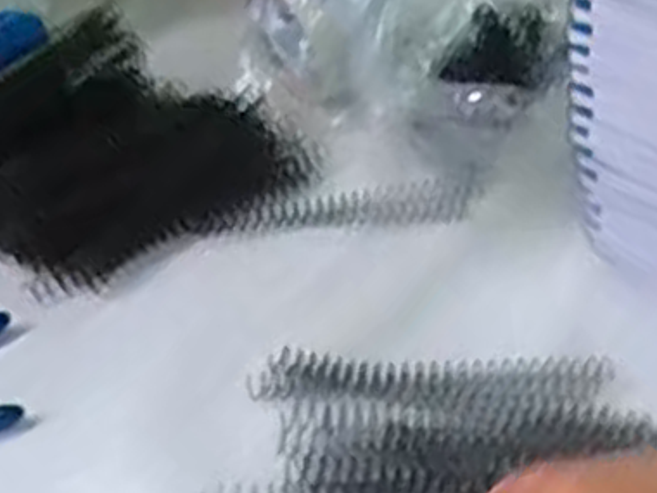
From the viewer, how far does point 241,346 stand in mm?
579

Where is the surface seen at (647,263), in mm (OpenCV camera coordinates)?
(158, 9, 594)

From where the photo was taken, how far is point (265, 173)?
67.8 centimetres

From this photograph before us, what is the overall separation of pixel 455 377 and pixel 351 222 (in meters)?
0.135

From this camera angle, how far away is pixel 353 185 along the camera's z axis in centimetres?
66.7

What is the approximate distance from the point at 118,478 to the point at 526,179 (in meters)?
0.265

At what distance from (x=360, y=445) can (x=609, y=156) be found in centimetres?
17.7

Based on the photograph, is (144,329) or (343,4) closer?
(144,329)

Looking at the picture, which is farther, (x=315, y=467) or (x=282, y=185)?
(x=282, y=185)

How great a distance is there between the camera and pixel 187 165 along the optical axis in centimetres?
68.7

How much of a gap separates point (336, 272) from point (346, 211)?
49 millimetres

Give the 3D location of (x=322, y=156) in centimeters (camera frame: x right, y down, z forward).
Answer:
(-0.3, -5.0, 68.4)

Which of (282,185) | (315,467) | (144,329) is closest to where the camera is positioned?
(315,467)

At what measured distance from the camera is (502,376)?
1.779 ft

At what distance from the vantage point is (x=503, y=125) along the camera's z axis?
2.022ft

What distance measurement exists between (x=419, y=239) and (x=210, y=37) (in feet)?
0.750

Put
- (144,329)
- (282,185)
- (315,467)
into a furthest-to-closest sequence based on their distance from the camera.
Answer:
(282,185) > (144,329) > (315,467)

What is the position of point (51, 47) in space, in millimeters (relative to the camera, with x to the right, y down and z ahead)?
(-157, -114, 711)

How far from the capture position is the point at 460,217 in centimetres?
63.5

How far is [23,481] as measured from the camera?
54.1cm

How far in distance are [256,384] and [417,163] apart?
16.9 centimetres

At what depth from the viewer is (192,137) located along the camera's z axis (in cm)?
69.3
